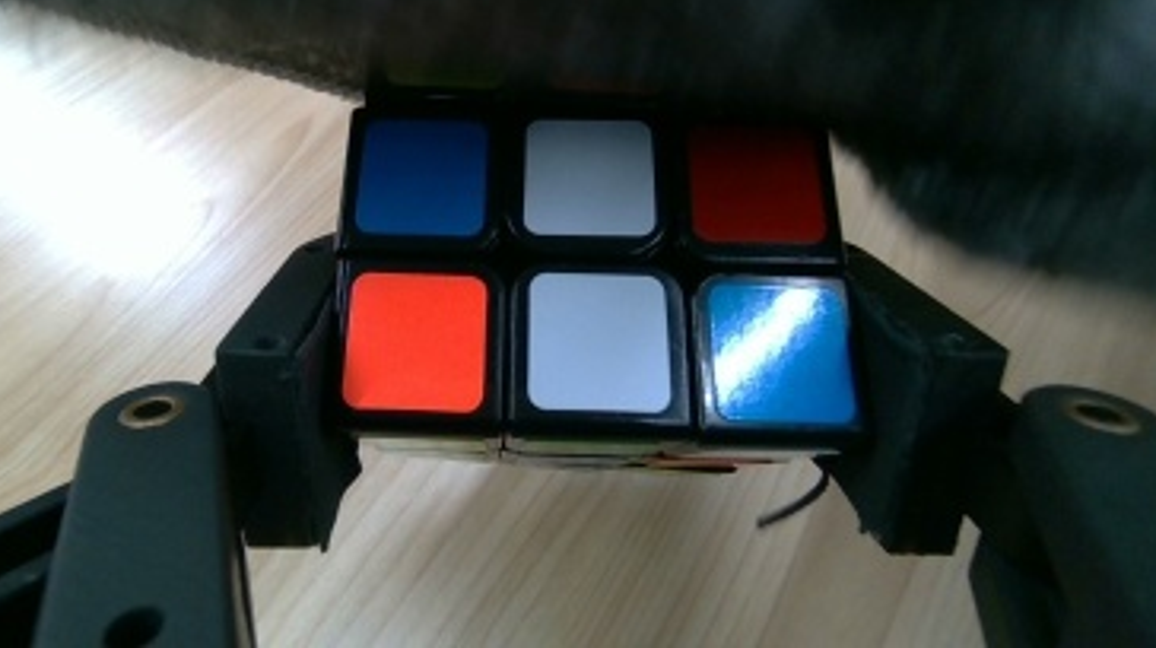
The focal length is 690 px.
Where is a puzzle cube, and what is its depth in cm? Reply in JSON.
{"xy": [589, 274], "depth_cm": 8.3}
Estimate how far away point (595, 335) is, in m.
0.081
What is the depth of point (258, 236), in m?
0.230
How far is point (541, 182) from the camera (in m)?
0.086
